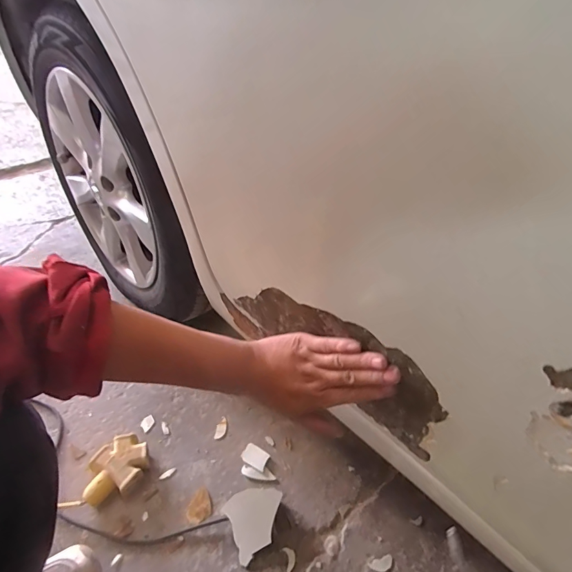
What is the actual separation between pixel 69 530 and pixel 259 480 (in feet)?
1.002

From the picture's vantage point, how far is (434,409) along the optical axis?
356mm

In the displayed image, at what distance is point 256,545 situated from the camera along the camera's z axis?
24.37 inches

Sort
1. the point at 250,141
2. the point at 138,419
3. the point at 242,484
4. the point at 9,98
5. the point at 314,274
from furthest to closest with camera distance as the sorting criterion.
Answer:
the point at 9,98 > the point at 314,274 > the point at 250,141 > the point at 138,419 > the point at 242,484

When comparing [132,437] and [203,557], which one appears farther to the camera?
[132,437]

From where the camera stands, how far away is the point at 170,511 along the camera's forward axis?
0.651 metres

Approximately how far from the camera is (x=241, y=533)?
2.063 ft

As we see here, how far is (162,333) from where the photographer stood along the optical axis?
36.7 centimetres

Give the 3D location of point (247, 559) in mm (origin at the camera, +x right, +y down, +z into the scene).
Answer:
(-59, 421, 611)

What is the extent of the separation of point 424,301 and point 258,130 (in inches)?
24.00

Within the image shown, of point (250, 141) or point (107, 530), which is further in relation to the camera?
point (250, 141)

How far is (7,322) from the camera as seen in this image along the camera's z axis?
11.06 inches

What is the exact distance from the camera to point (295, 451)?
0.734 metres

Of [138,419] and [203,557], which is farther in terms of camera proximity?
[138,419]

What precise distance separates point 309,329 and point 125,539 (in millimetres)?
475

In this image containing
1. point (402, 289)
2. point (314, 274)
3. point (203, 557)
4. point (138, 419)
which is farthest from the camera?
point (314, 274)

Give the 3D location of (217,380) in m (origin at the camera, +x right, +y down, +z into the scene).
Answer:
(-0.070, 0.096, 0.404)

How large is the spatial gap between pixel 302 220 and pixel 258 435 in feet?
2.105

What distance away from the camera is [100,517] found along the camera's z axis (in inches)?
25.05

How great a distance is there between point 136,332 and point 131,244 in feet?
1.809

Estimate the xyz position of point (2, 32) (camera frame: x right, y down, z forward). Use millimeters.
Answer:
(-603, -540, 844)

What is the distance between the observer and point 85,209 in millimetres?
983

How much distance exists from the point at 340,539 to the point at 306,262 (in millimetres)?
752
